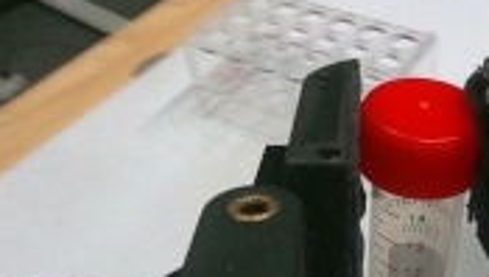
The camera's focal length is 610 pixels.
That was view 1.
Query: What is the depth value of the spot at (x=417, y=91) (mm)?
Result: 95 mm
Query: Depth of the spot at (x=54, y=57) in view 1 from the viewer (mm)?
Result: 1714 mm
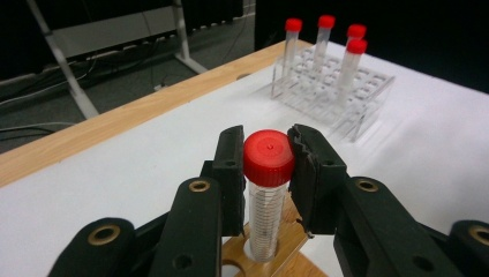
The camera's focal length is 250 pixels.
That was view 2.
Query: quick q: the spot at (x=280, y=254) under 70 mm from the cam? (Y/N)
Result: N
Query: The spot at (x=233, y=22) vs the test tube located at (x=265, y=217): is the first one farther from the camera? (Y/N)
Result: Y
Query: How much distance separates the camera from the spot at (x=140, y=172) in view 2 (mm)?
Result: 309 mm
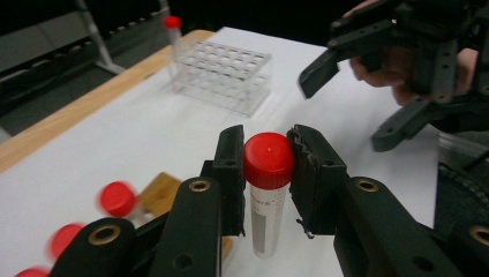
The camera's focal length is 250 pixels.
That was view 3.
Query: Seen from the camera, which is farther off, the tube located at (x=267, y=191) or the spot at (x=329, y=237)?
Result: the spot at (x=329, y=237)
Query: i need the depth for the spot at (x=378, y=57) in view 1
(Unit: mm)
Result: 379 mm
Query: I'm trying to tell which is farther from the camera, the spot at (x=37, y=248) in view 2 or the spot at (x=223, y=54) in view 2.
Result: the spot at (x=223, y=54) in view 2
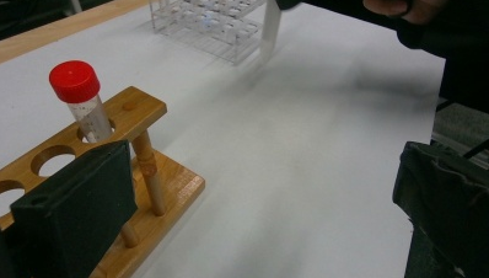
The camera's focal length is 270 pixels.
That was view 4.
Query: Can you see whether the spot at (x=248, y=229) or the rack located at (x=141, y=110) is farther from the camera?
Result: the spot at (x=248, y=229)
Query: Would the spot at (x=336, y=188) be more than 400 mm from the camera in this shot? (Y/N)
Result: N
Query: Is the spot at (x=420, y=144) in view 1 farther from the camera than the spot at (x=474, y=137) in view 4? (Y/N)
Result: N
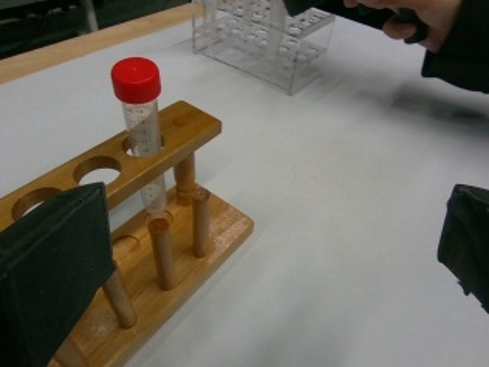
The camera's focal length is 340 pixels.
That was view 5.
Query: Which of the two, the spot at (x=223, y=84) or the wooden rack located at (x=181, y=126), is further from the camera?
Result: the spot at (x=223, y=84)
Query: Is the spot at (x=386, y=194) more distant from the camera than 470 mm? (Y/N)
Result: N
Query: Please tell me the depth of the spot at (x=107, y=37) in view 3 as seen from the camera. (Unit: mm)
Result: 2084 mm
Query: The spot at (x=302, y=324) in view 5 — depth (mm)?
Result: 207 mm
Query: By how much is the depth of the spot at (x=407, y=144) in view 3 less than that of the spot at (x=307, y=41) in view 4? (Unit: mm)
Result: 104 mm
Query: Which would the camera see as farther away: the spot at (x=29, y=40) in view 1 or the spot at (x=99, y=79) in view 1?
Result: the spot at (x=29, y=40) in view 1
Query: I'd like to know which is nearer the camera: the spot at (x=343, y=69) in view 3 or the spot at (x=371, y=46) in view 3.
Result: the spot at (x=371, y=46) in view 3
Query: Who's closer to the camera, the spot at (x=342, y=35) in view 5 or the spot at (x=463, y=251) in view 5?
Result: the spot at (x=463, y=251) in view 5
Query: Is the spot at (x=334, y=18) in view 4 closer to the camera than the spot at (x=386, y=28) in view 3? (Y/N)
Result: N
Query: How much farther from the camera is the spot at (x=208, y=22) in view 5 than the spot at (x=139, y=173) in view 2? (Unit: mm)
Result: 104 mm
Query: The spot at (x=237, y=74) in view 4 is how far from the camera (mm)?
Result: 368 mm
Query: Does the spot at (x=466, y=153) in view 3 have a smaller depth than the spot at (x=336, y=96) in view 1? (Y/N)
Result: N
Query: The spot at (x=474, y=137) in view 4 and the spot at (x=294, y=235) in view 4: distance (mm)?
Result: 1471 mm
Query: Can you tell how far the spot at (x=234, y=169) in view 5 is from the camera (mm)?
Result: 299 mm
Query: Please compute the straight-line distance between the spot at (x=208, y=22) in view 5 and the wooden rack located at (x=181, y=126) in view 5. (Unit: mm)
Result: 271 mm
